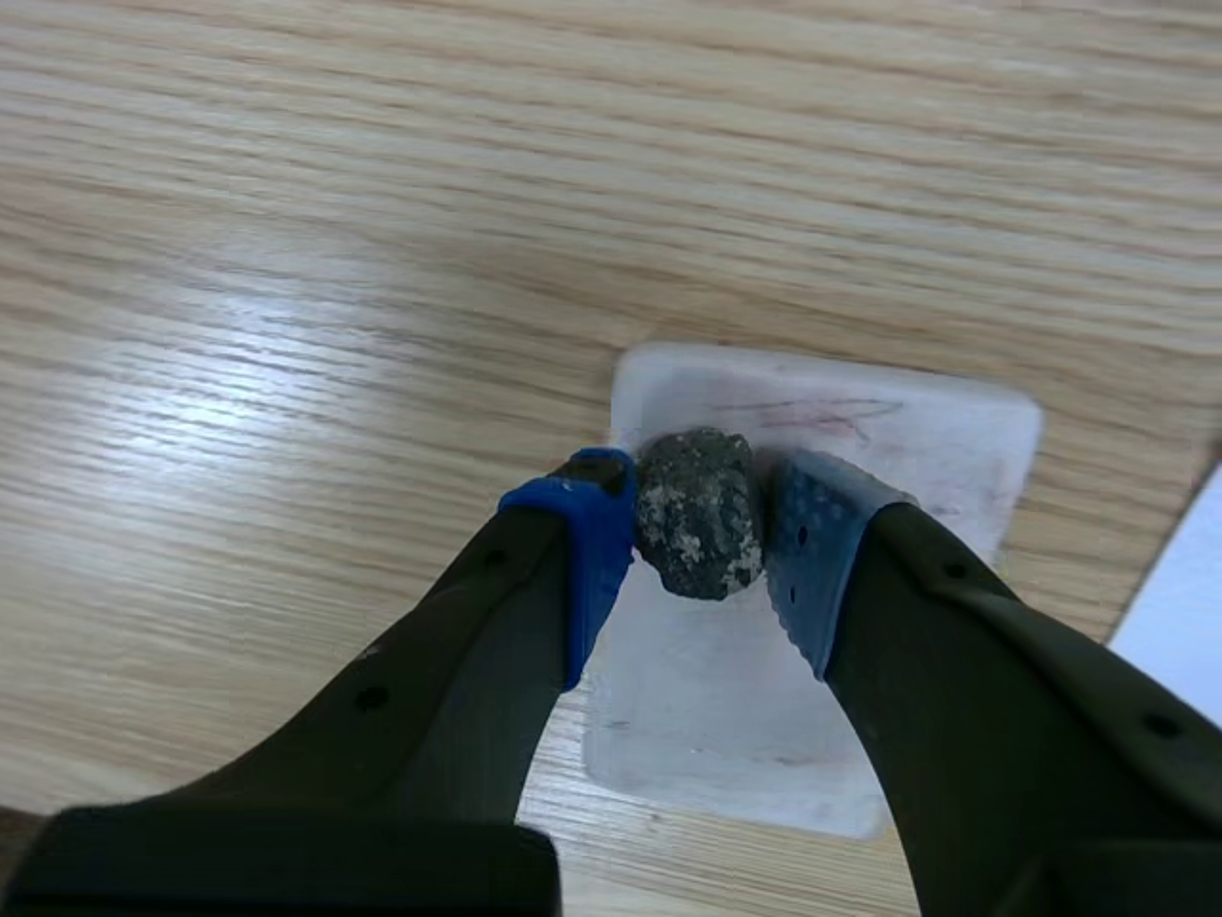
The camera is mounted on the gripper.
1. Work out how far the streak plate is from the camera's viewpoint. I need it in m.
0.119
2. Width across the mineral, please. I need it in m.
0.021
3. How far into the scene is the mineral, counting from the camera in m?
0.127
